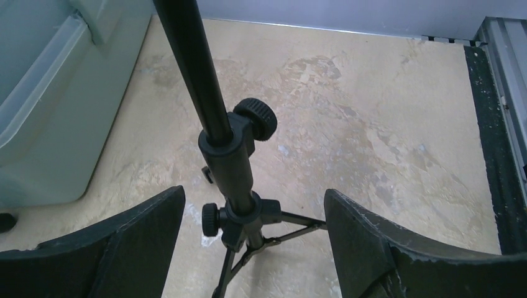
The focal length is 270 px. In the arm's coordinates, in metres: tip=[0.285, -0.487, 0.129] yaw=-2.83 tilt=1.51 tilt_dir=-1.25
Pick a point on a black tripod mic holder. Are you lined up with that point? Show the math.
Black tripod mic holder: pixel (231, 131)
Where the gripper would land if lowered straight down: (253, 194)
Gap right in the picture ≈ -0.001 m
Gap up in the picture ≈ -0.002 m
Picture right, in the arm's axes = (cos(yaw), sin(yaw)) = (cos(-2.83), sin(-2.83)) = (-0.952, -0.307)
Picture up, in the arm's axes = (-sin(yaw), cos(yaw)) = (0.307, -0.952)
Move = gap right × picture right + gap up × picture up = -0.001 × (-0.952, -0.307) + (-0.002) × (0.307, -0.952) = (0.000, 0.002) m
New position = tip + move = (0.285, -0.487) + (0.000, 0.002) = (0.285, -0.485) m
Length of the move = √(0.000² + 0.002²) = 0.002 m
Lined up (within 0.02 m)? 0.002 < 0.02, so yes
